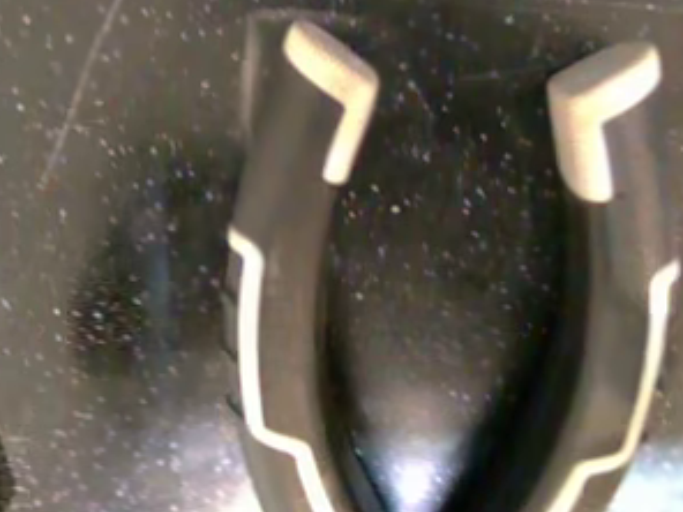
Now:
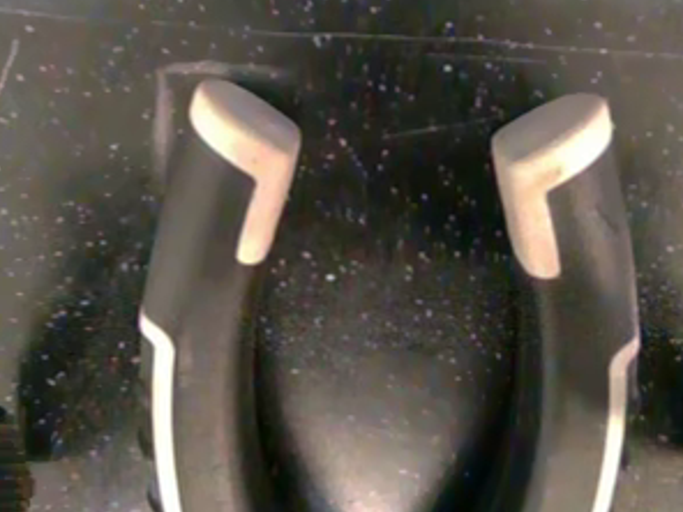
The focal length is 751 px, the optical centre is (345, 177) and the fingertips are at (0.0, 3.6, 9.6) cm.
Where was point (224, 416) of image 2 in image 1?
[305, 323]
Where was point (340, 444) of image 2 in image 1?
[397, 365]
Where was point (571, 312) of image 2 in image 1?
[618, 232]
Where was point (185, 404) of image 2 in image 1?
[271, 311]
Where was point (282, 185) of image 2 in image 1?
[366, 113]
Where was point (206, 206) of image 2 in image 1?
[298, 130]
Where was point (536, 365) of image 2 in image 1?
[583, 287]
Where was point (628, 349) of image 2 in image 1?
[669, 271]
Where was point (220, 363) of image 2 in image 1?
[303, 275]
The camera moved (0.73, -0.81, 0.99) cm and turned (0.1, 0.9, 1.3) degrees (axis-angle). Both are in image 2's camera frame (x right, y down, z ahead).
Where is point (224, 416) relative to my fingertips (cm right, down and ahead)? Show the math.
Match in image 1: (305, 323)
Lens distortion: small
Without the rotation = (305, 323) rotated by (-0.1, -0.9, -1.3) degrees = (296, 326)
Disparity in y = 326 - 416 = -90 px
Pixels from centre = 326 - 177 = 149 px
Depth = (focal length * move down - pixels from centre * move ahead) / disparity = (751 * (-0.81) - 149 * 0.99) / (-90) = (-608.31 - 147.51) / (-90) = -755.82 / (-90) = 8.4 cm
Right of the camera = (x - centre x) * depth / focal length = (224 - 345) * 8.4 / 751 = -1.4 cm
Down from the camera = (y - centre y) * depth / focal length = (416 - 177) * 8.4 / 751 = 2.7 cm
From the fingertips = (right, down, depth) - fingertips = (-1.4, 2.7, 8.4) - (0.0, 3.6, 9.6) = (-1.4, -0.9, -1.2) cm
Between the fingers? maybe
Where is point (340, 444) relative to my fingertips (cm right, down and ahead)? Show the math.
Match in image 1: (397, 365)
Lens distortion: small
Without the rotation = (397, 365) rotated by (-0.1, -0.9, -1.3) degrees = (389, 365)
Disparity in y = 365 - 444 = -79 px
Pixels from centre = 365 - 177 = 188 px
Depth = (focal length * move down - pixels from centre * move ahead) / disparity = (751 * (-0.81) - 188 * 0.99) / (-79) = (-608.31 - 186.12) / (-79) = -794.43 / (-79) = 10.1 cm
Right of the camera = (x - centre x) * depth / focal length = (340 - 345) * 10.1 / 751 = -0.1 cm
Down from the camera = (y - centre y) * depth / focal length = (444 - 177) * 10.1 / 751 = 3.6 cm
From the fingertips = (right, down, depth) - fingertips = (-0.1, 3.6, 10.1) - (0.0, 3.6, 9.6) = (-0.1, 0.0, 0.5) cm
Between the fingers? yes
